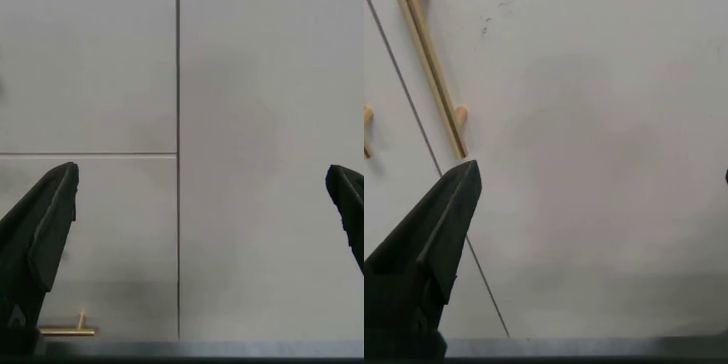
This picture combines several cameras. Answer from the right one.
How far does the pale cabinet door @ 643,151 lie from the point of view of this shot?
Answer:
266 mm.
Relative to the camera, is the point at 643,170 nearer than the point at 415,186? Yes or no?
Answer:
Yes.
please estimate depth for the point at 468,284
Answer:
459 mm.
